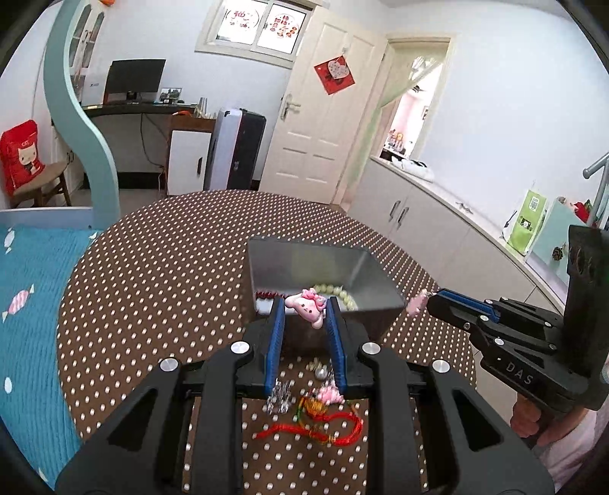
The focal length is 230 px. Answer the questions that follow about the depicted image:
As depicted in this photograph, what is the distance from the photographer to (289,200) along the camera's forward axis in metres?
0.52

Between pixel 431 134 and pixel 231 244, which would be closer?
pixel 231 244

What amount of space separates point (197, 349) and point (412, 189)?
116.1 centimetres

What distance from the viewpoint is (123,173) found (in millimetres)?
1613

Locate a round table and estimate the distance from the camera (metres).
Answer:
(160,305), 0.199 metres

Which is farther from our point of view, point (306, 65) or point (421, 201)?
point (306, 65)

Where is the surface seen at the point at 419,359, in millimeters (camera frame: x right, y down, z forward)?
(138, 138, 235)

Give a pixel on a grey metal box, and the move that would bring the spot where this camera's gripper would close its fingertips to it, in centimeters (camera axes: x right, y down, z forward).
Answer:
[377, 278], offset (8.1, 0.2, 12.1)

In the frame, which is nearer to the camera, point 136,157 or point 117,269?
point 117,269

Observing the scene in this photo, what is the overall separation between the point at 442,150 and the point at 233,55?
186.6 centimetres

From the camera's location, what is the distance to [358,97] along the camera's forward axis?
1.96m

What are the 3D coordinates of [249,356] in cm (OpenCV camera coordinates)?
(-1.9, 3.8, 7.1)

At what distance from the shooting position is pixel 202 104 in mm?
1576

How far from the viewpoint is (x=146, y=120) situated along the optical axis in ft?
4.80

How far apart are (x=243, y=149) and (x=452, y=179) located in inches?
58.86

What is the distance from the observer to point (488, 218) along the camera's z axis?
107.8 centimetres

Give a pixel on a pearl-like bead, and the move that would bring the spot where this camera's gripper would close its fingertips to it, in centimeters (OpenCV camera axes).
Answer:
(321,372), offset (1.5, 8.0, 5.8)

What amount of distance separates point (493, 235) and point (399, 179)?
22.71 inches

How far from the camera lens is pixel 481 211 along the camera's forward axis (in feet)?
3.67

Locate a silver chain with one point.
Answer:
(279, 396)

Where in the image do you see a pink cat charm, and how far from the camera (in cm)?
(309, 307), 12.1 cm

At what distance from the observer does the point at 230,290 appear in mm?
252
